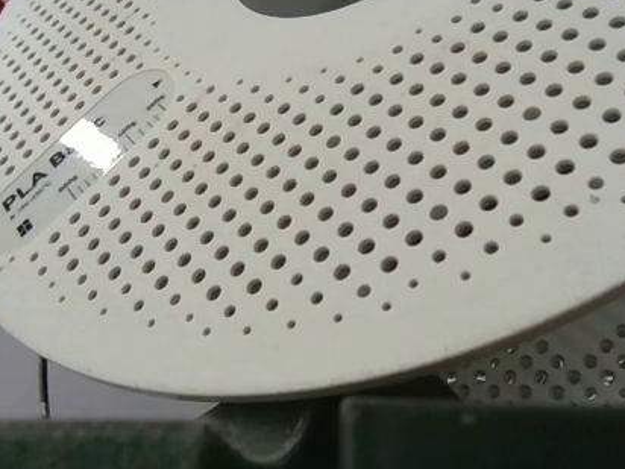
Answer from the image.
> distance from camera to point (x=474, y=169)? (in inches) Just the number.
3.5
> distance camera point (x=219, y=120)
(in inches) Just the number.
4.7
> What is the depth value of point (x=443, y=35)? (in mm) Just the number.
106
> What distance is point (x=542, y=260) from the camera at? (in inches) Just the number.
3.1
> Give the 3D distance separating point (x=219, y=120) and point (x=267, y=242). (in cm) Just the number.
3.1
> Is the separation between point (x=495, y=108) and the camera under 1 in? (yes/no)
no
